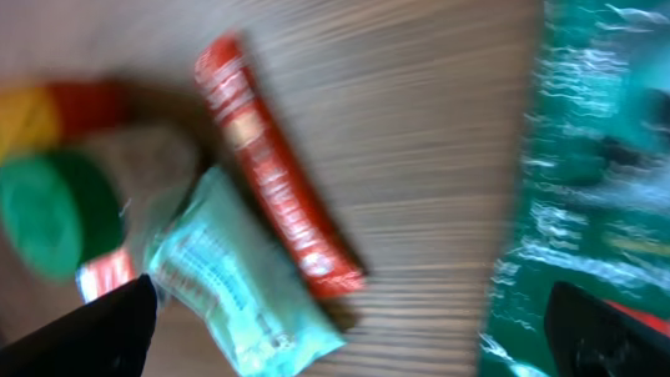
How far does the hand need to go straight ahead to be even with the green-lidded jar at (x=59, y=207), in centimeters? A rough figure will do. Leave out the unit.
8
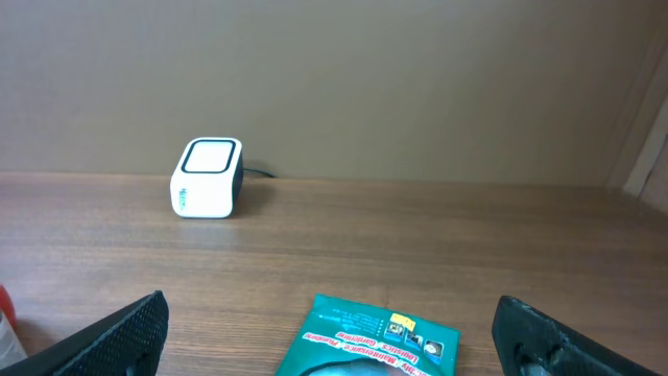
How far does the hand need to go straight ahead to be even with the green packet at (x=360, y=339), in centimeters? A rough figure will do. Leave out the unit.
13
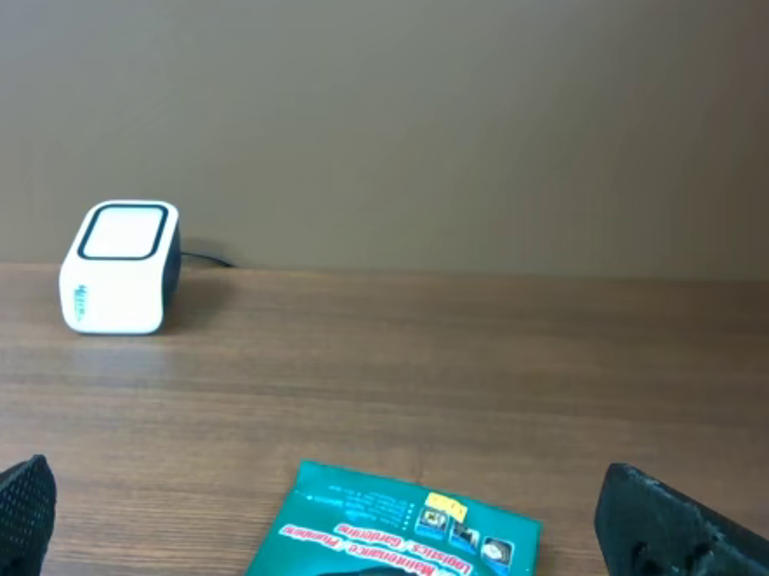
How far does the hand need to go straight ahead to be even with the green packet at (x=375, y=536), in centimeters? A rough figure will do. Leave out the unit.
13
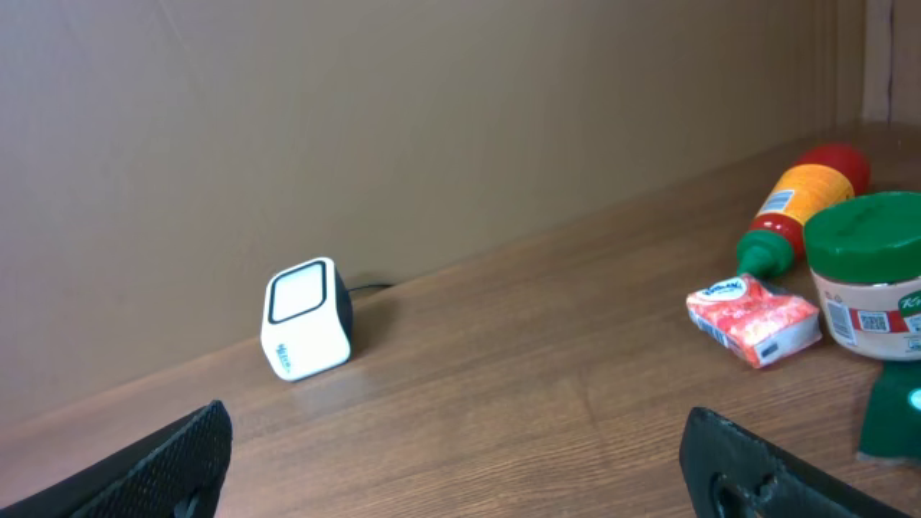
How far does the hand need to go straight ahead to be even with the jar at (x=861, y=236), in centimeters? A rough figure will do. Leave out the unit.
18
